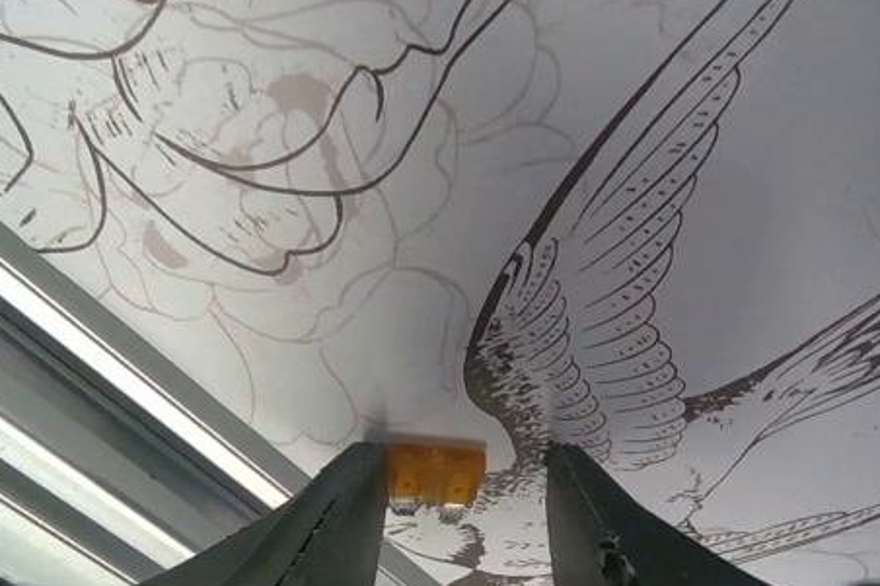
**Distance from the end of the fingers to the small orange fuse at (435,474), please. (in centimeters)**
0.5 centimeters.

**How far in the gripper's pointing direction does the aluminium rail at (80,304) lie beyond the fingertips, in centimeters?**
1.0 centimeters.

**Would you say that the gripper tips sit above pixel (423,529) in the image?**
Yes.

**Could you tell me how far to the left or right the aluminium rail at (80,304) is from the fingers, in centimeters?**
6.2 centimeters left.

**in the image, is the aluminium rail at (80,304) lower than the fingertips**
No.

